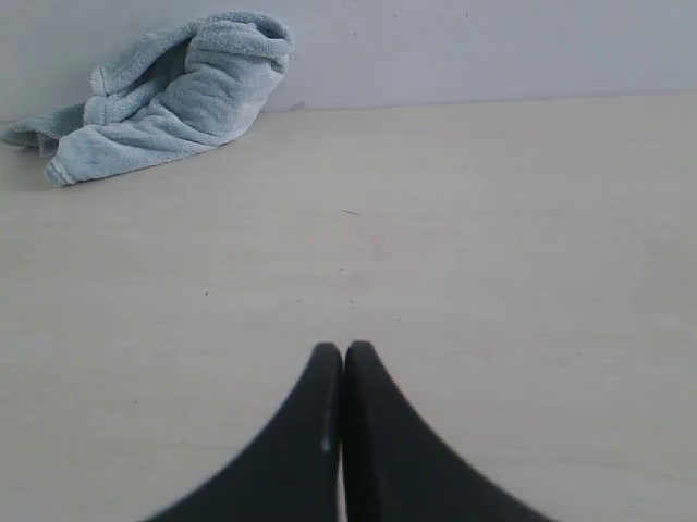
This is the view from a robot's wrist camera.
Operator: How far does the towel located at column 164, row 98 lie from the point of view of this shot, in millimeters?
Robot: 634 millimeters
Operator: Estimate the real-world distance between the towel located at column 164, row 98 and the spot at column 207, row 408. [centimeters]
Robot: 43.0 centimeters
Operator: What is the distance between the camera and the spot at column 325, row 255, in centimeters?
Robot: 43.1 centimeters
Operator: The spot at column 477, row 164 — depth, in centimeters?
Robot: 52.3 centimeters
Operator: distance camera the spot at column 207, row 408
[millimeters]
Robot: 322 millimeters
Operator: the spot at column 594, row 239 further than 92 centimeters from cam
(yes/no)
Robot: no
